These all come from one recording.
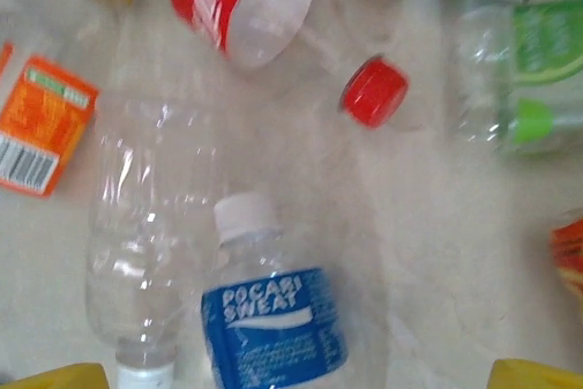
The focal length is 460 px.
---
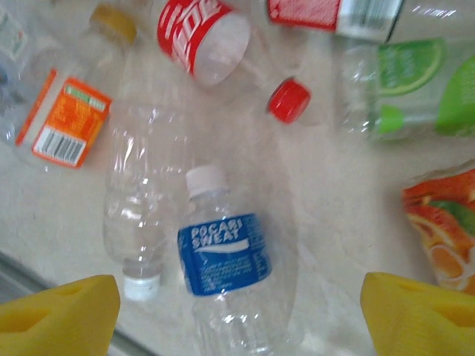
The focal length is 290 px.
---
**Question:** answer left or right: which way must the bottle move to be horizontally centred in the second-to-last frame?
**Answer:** left

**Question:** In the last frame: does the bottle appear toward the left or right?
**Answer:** right

